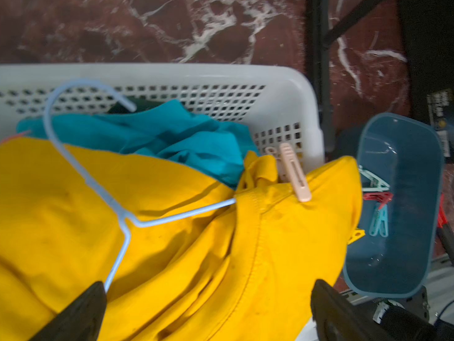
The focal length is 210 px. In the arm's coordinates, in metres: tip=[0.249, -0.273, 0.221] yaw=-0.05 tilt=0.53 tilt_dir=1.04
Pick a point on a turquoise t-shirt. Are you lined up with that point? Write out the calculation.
Turquoise t-shirt: at (169, 133)
Where the gripper would land: (181, 233)
Error right in the picture ≈ -0.007 m
Error up in the picture ≈ 0.088 m
Picture right, in the arm's axes = (cos(yaw), sin(yaw)) = (cos(-0.05), sin(-0.05)) = (0.999, -0.050)
Picture up, in the arm's axes = (-sin(yaw), cos(yaw)) = (0.050, 0.999)
Move = error right × picture right + error up × picture up = -0.007 × (0.999, -0.050) + 0.088 × (0.050, 0.999) = (-0.003, 0.088) m
Goal = tip + move = (0.249, -0.273) + (-0.003, 0.088) = (0.246, -0.185) m
Distance to move = √((-0.003)² + 0.088²) = 0.088 m
Lined up (within 0.02 m)? 0.088 ≥ 0.02, so no
